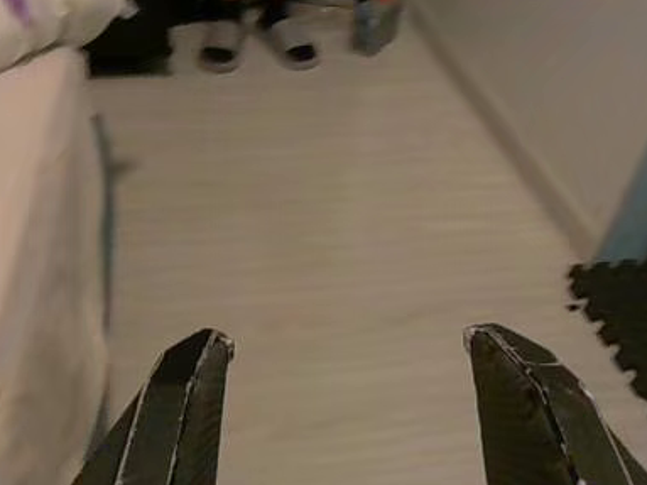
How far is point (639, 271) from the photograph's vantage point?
123.8cm

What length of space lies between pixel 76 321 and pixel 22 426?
8.31 inches

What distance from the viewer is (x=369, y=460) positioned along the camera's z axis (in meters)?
0.932

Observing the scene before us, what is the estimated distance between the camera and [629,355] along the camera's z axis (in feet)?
3.580

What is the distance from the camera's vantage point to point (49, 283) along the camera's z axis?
67.3cm

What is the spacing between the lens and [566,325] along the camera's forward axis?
116.0 cm

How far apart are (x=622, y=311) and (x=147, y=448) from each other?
3.949 ft

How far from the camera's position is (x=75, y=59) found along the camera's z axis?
1.005m

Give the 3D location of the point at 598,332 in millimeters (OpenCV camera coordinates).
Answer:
(455, 149, 1152)

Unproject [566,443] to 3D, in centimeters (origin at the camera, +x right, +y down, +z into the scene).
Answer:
(2.8, 2.3, 7.9)

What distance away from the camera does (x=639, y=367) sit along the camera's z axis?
3.515ft

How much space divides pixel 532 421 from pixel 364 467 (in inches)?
34.89

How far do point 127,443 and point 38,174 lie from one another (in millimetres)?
751

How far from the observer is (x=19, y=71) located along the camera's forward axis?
36.81 inches

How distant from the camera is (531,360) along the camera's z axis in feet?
0.303

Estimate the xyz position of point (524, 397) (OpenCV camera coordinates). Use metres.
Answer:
(0.026, 0.020, 0.089)
